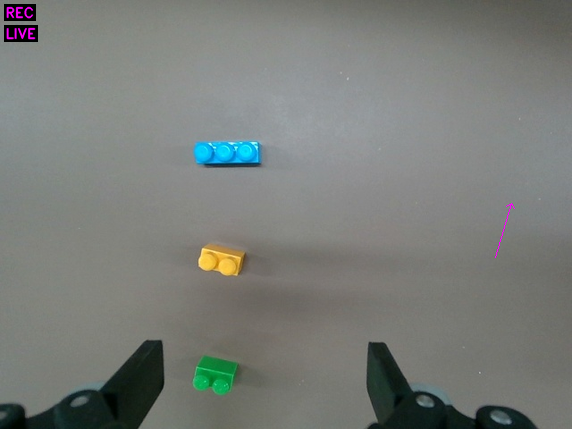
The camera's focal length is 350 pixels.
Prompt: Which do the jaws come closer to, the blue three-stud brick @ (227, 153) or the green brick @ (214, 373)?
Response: The blue three-stud brick

